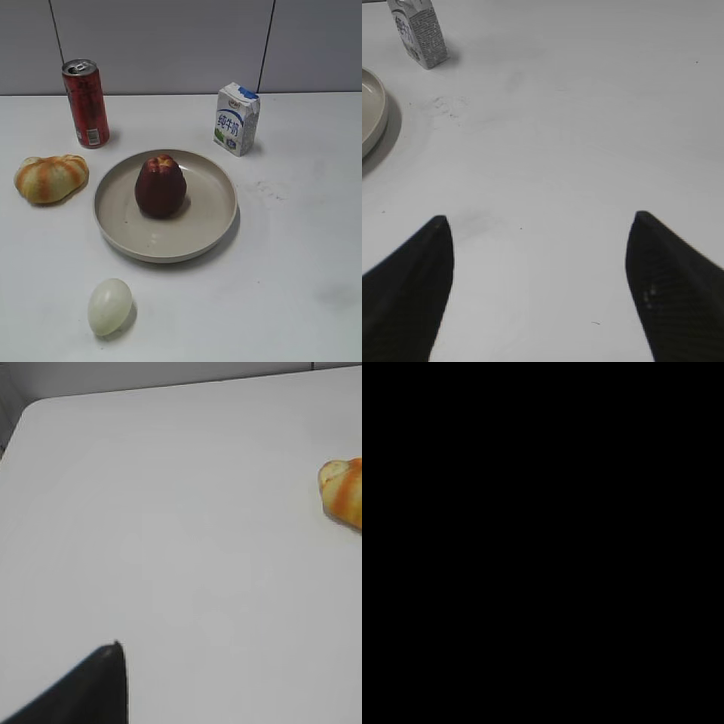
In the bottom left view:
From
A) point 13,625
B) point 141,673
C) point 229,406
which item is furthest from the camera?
point 229,406

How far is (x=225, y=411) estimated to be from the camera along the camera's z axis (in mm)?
612

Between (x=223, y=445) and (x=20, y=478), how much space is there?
0.22 meters

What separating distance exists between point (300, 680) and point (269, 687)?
2.2cm

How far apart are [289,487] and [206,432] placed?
0.448ft

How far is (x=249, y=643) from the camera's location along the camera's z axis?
0.38m

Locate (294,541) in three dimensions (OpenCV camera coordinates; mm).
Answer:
(100, -1, 446)

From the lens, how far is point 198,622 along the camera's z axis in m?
0.41

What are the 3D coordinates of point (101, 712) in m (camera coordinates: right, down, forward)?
(-0.015, 0.034, 0.105)

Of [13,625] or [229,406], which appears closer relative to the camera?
[13,625]

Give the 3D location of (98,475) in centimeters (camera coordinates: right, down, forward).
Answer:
(-8.7, -7.2, 56.4)

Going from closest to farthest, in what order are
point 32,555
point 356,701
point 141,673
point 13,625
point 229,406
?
point 356,701 → point 141,673 → point 13,625 → point 32,555 → point 229,406

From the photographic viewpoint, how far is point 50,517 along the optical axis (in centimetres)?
52.8

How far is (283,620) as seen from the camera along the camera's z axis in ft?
1.28

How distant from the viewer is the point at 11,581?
1.559 ft

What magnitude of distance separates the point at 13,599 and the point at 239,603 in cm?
19.4

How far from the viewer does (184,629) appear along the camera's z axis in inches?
15.89

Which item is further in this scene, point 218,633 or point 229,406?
point 229,406

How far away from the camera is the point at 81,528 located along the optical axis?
50.9cm

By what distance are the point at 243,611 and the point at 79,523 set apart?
0.650 feet

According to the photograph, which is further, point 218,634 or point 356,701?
point 218,634

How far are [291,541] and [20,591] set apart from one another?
0.24m

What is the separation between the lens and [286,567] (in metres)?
0.43
